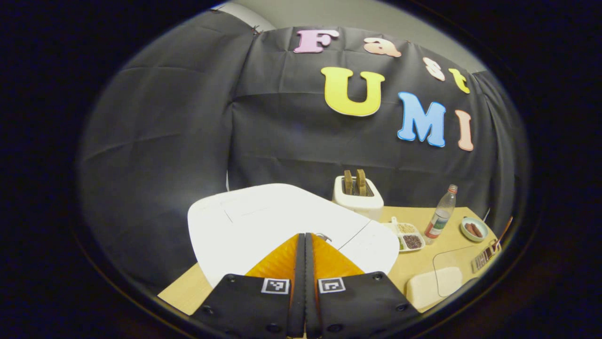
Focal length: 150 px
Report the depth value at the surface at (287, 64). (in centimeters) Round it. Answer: 68 cm, roughly.
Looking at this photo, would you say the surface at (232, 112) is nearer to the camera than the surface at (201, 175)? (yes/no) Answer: no
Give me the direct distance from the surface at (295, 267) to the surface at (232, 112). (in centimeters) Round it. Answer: Straight line: 98 cm.
